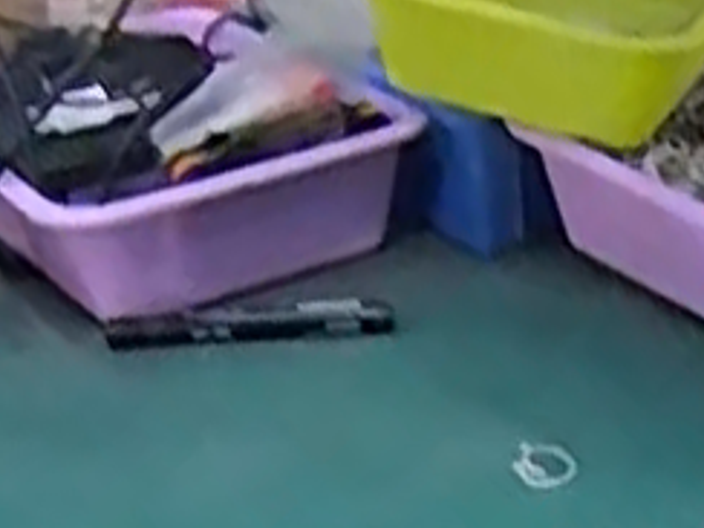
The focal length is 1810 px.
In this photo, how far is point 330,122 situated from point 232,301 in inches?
4.41

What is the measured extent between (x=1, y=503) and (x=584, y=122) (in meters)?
0.343

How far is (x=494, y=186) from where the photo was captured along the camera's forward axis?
0.997 metres

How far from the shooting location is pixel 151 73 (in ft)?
3.612

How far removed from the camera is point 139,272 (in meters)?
0.930

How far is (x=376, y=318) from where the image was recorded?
3.009ft

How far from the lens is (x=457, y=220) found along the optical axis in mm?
1024

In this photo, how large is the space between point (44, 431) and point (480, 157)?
11.34 inches

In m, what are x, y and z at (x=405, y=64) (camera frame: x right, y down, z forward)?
(0.027, -0.101, 0.928)

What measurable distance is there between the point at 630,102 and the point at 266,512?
284 mm

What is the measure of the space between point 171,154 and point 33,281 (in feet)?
0.425

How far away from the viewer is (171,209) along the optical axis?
90.8cm

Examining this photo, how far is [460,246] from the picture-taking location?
1043 mm

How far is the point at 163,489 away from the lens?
785 millimetres

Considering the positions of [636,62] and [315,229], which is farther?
[315,229]

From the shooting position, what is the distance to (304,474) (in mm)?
793

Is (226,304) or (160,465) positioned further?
(226,304)

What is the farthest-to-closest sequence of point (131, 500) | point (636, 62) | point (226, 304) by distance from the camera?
point (226, 304)
point (636, 62)
point (131, 500)

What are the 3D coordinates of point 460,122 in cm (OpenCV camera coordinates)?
(5.8, -7.5, 96.2)

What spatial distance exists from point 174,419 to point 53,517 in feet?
0.298

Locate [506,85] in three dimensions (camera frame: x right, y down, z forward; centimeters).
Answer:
(7.8, -9.0, 91.2)

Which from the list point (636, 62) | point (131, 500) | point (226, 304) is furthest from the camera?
point (226, 304)
